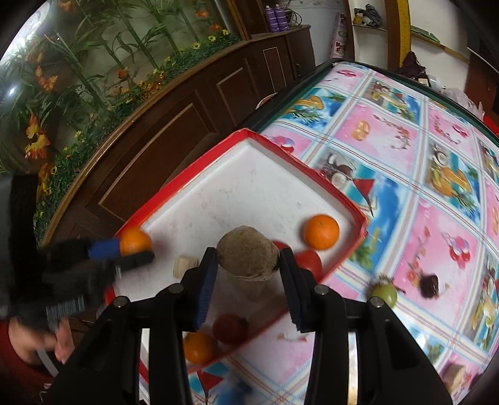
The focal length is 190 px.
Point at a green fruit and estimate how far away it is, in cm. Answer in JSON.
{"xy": [387, 291], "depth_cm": 12.2}
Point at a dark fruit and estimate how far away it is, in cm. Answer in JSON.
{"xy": [231, 328], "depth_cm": 14.0}
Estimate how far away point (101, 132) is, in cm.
60.7
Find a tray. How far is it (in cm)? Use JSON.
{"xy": [246, 180], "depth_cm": 24.1}
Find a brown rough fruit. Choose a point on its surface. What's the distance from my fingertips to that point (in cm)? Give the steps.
Where the fingertips would meet: pixel (249, 258), depth ≈ 12.9 cm
Brown rough fruit: pixel (245, 252), depth ≈ 10.7 cm
Ahead = object depth − fingertip depth = 10.7 − 12.9 = -2.2 cm
Right of the fingertips ≈ -0.2 cm
Down from the fingertips ≈ -1.0 cm
Straight-line distance = √(ahead² + right² + down²) = √((-2.2)² + (-0.2)² + (-1.0)²) = 2.4 cm
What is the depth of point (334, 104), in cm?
27.6
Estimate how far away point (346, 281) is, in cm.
15.9
